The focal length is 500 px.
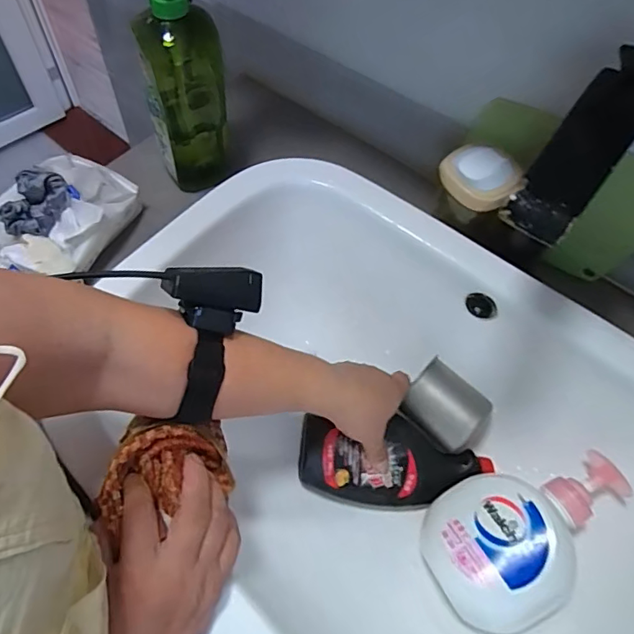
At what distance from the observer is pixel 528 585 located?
1.435 feet

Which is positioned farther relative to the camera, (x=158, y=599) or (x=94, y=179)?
(x=94, y=179)

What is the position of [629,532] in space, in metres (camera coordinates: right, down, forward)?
(0.251, 0.169, 0.479)

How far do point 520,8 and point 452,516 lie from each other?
45.0cm

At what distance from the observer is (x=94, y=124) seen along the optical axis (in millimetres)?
1706

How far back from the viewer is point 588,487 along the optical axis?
0.488 meters

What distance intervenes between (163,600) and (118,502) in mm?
63

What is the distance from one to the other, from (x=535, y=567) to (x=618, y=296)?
298 mm

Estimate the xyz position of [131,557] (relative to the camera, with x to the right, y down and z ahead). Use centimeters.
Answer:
(-11.8, 14.5, 32.2)

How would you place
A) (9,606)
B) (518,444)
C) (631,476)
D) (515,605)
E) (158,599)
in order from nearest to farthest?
1. (9,606)
2. (158,599)
3. (515,605)
4. (631,476)
5. (518,444)

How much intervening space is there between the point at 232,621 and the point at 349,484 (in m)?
0.165

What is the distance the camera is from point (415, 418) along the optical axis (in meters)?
0.522

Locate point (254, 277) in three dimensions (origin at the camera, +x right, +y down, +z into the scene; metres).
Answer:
(-0.049, -0.033, 0.372)

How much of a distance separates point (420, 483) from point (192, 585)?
0.822ft

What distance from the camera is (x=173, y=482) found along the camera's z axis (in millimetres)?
356

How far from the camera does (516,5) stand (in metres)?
0.433

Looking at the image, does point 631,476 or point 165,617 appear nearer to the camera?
point 165,617

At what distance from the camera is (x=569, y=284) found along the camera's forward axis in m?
0.594

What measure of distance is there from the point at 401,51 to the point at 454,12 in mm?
96

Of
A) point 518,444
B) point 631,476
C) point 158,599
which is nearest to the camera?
point 158,599

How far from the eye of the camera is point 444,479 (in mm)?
517

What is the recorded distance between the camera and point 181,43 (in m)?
0.458

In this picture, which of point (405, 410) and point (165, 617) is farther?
point (405, 410)
